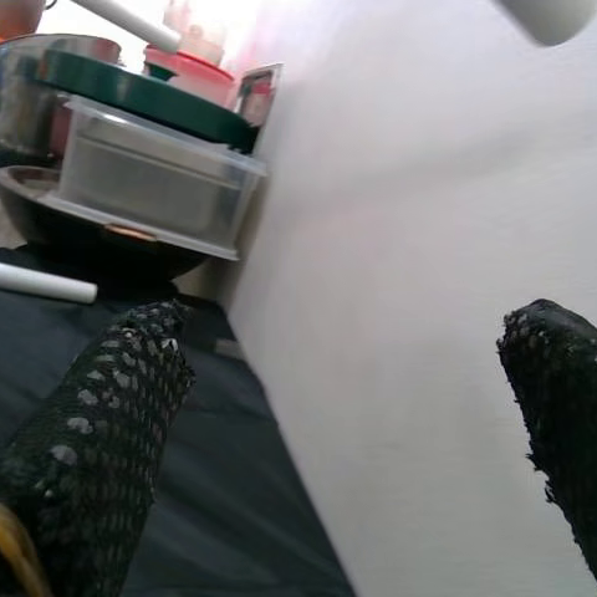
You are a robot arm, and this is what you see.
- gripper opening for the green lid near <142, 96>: 52 millimeters.
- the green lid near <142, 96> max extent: 318 millimeters.
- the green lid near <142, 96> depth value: 675 millimeters.
